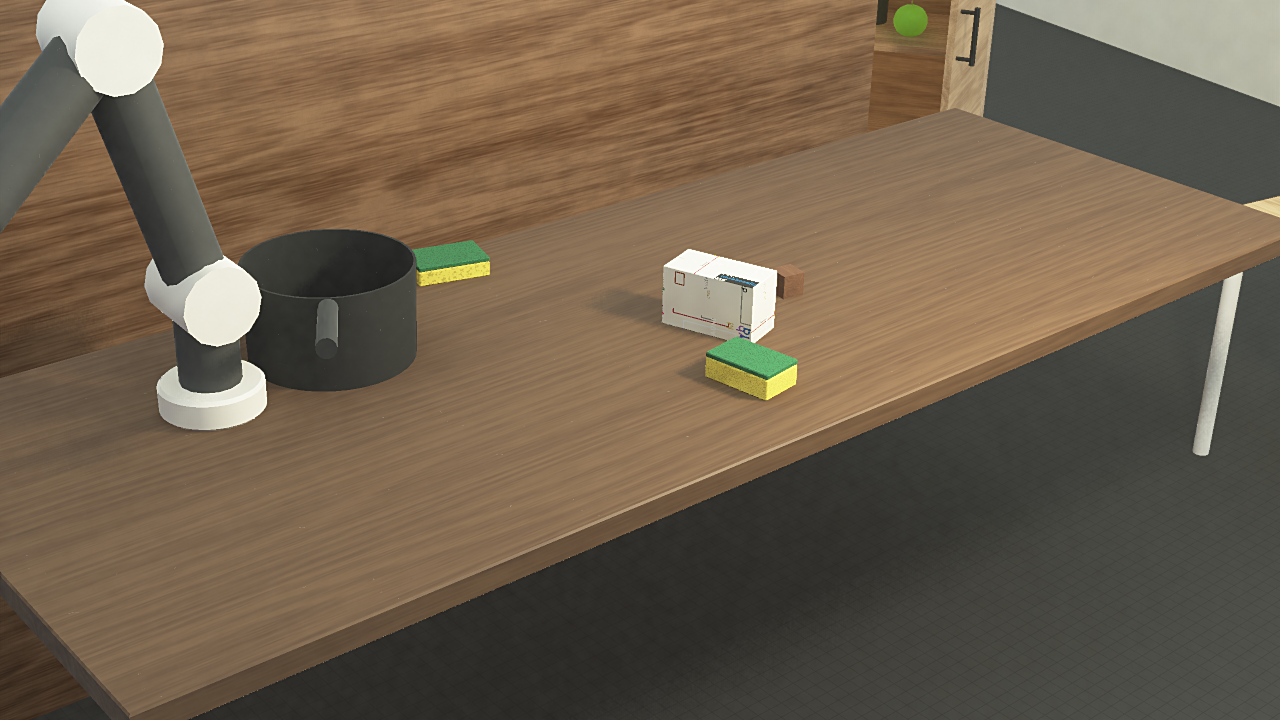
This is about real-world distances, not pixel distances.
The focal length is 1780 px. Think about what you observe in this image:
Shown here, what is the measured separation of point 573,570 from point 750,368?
0.892 m

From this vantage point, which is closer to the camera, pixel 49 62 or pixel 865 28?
pixel 49 62

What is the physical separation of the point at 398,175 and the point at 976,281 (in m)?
0.815

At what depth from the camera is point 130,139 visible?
1730mm

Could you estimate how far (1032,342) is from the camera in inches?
84.12

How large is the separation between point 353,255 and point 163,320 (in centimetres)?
36.7

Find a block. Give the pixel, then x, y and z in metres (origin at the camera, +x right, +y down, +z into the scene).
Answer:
(789,281), at (0.187, -0.098, 2.222)

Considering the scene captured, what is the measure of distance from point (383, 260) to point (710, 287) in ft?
1.273

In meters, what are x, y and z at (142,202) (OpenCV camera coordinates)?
(-0.497, -0.157, 1.773)

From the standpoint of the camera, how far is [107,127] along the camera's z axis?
1726 millimetres

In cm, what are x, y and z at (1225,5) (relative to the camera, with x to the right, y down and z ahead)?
(166.8, -101.0, 505.8)

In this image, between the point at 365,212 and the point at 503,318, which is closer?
the point at 503,318

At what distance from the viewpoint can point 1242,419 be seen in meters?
3.285

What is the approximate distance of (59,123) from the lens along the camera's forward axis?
164.4 centimetres

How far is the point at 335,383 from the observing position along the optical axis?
77.72 inches

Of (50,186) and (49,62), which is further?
(50,186)

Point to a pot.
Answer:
[359,318]

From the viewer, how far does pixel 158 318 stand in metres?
2.325

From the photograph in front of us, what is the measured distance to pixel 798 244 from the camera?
238.9 cm
